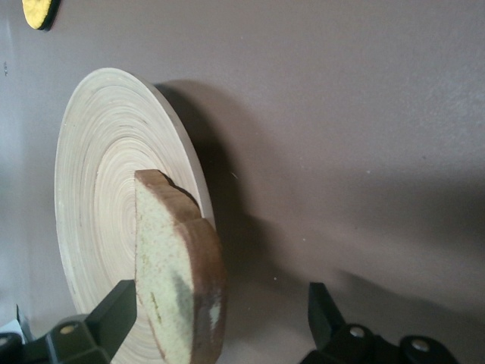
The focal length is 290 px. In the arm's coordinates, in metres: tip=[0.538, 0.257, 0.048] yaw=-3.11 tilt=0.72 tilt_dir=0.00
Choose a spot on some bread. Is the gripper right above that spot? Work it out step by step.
Bread: at (180, 272)
Going straight down, the gripper lands at: (225, 290)
Error right in the image ≈ -0.020 m
Error up in the image ≈ 0.011 m
Image right, in the arm's axes = (cos(yaw), sin(yaw)) = (cos(-3.11), sin(-3.11)) = (-1.000, -0.032)
Image up, in the arm's axes = (-sin(yaw), cos(yaw)) = (0.032, -1.000)
Move = error right × image right + error up × image up = -0.020 × (-1.000, -0.032) + 0.011 × (0.032, -1.000) = (0.020, -0.010) m
New position = tip + move = (0.538, 0.257) + (0.020, -0.010) = (0.558, 0.247) m
Distance to move = √(0.020² + (-0.010)²) = 0.022 m
Lined up (within 0.02 m)? 0.022 ≥ 0.02, so no
